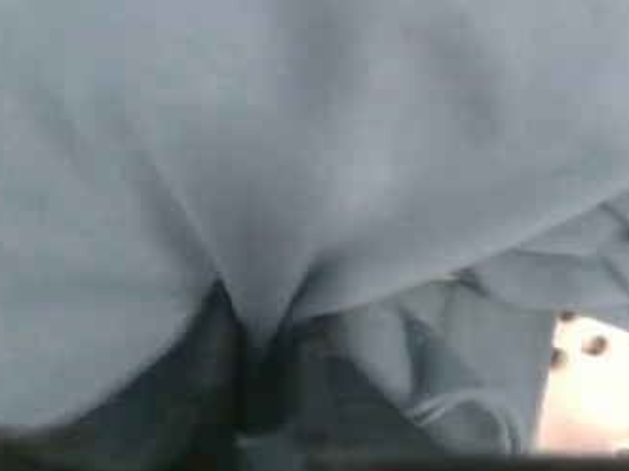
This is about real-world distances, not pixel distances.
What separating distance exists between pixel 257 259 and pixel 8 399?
57 millimetres

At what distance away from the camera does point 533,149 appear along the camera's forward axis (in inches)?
4.51

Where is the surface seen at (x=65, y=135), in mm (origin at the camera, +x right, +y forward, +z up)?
(-39, 116, 16)

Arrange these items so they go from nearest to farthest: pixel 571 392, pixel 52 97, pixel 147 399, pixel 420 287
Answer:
pixel 147 399 → pixel 52 97 → pixel 420 287 → pixel 571 392

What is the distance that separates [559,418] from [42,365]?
0.119 meters

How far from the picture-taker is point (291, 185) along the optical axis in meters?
0.116

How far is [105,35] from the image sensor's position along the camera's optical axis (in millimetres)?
110

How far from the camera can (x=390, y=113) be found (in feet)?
0.372

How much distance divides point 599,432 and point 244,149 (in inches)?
4.75

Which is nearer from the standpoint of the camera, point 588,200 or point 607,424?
point 588,200

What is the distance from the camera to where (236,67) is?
0.360ft

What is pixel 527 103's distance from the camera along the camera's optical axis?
111 mm

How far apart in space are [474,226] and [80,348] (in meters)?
0.073

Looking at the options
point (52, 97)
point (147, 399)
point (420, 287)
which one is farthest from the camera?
point (420, 287)

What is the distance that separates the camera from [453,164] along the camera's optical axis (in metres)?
0.117

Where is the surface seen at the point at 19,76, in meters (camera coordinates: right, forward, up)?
(-0.046, 0.114, 0.025)

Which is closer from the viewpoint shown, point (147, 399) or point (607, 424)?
point (147, 399)

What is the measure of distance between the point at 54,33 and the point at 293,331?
6.0 centimetres

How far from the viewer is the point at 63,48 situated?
111 millimetres

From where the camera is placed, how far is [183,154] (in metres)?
0.115

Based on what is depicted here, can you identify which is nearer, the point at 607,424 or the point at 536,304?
the point at 536,304

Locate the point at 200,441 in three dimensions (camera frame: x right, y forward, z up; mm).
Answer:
(-13, 87, -24)
